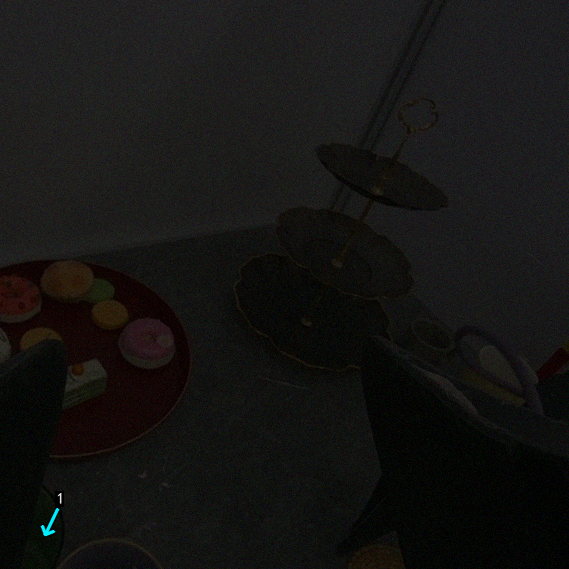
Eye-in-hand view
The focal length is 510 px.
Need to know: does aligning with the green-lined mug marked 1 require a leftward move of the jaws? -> Yes
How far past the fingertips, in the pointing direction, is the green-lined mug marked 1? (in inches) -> 0.6
